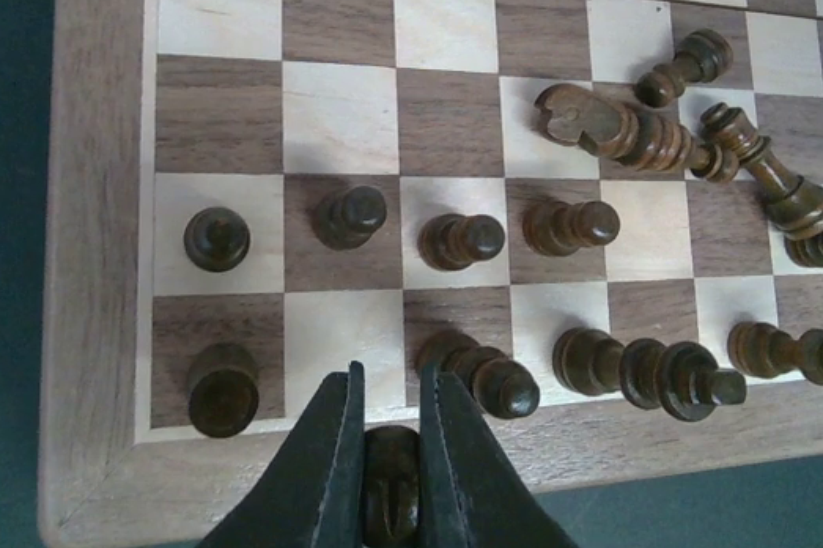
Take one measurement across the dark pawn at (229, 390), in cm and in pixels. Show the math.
True span ≈ 1.3 cm
Endpoints: (188, 390), (257, 390)
Span in pixels = 257 - 188 = 69 px
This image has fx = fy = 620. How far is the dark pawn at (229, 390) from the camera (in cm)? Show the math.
Distance = focal length × true span / span in pixels = 620 × 1.3 / 69 = 11.7 cm
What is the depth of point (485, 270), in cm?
16.7
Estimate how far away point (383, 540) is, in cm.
7.9
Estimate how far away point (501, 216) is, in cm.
17.1
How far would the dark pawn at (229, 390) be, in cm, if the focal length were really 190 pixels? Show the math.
Distance = focal length × true span / span in pixels = 190 × 1.3 / 69 = 3.6 cm
